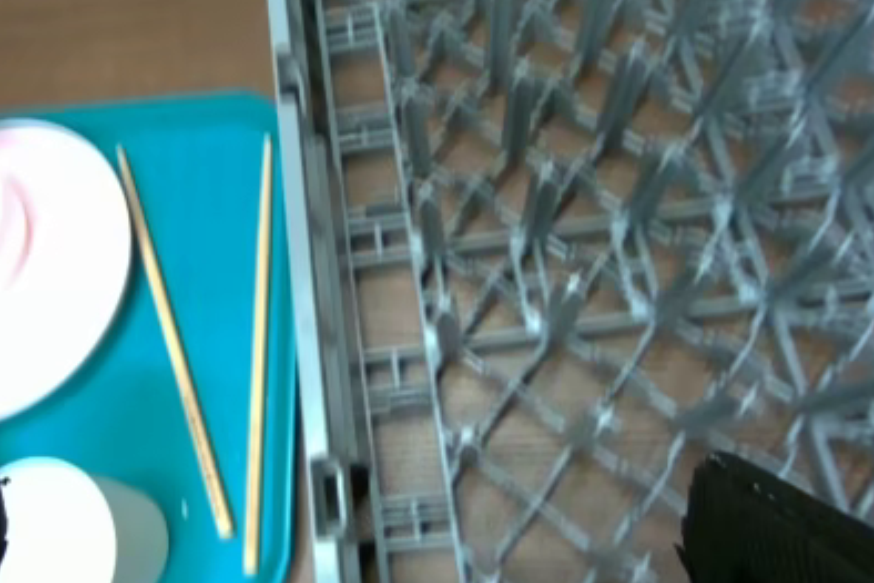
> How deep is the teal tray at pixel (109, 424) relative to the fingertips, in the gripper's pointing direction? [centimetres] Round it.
24cm
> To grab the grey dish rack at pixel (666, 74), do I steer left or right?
Right
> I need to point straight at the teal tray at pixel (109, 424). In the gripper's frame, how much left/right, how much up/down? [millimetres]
Left 129mm, then down 193mm
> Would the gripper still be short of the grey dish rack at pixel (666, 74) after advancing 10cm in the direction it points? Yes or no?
Yes
